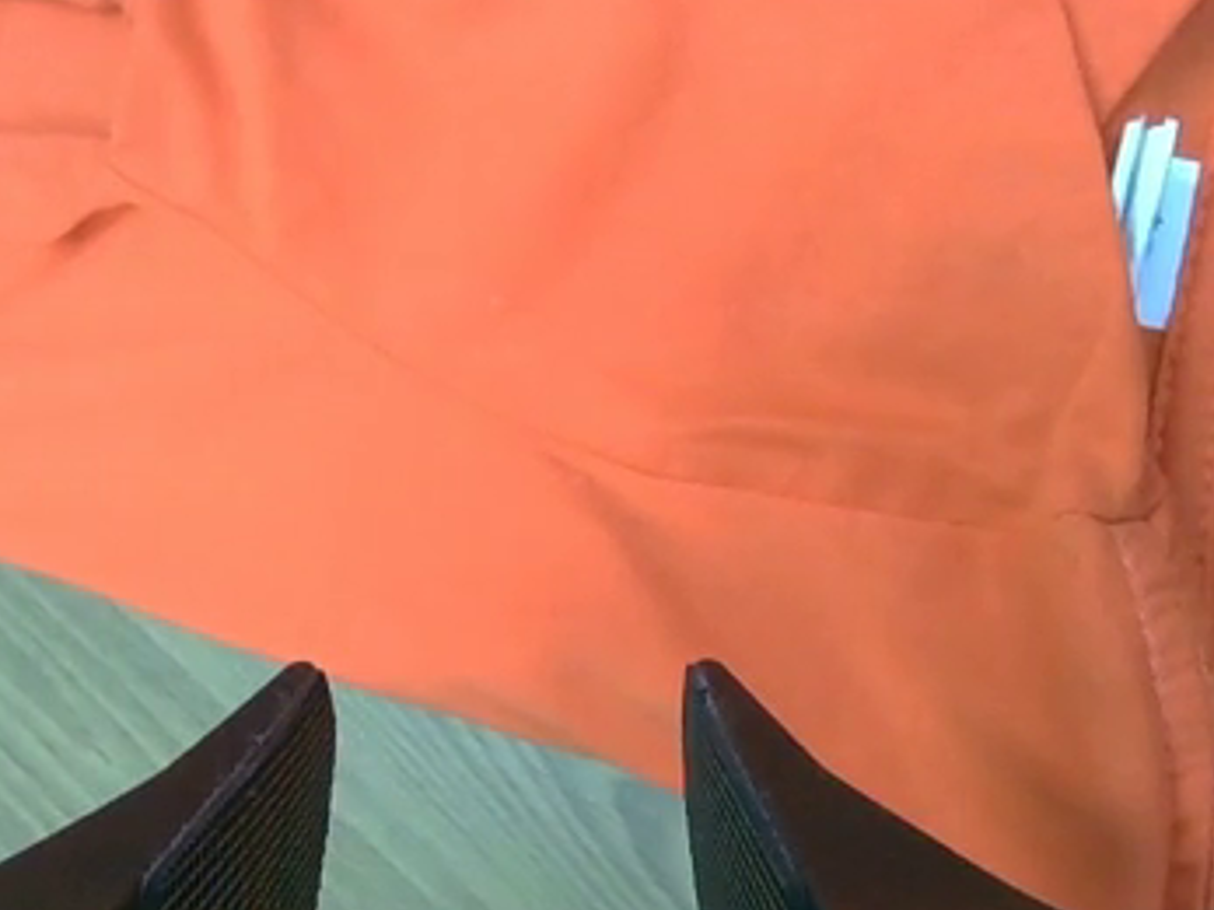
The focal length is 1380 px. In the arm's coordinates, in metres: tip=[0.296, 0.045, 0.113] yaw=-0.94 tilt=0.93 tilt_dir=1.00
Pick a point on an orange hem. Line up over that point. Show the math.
Orange hem: pixel (680, 603)
Where the gripper would land: (755, 616)
Offset right in the picture ≈ -0.013 m
Offset up in the picture ≈ 0.002 m
Picture right, in the arm's axes = (cos(yaw), sin(yaw)) = (cos(-0.94), sin(-0.94)) = (0.590, -0.808)
Picture up, in the arm's axes = (-sin(yaw), cos(yaw)) = (0.808, 0.590)
Move = offset right · picture right + offset up · picture up = -0.013 · (0.590, -0.808) + 0.002 · (0.808, 0.590) = (-0.006, 0.012) m
Goal = tip + move = (0.296, 0.045) + (-0.006, 0.012) = (0.290, 0.057) m
Length of the move = √((-0.006)² + 0.012²) = 0.013 m
Lined up before moving (within 0.02 m)? 0.013 < 0.02, so yes
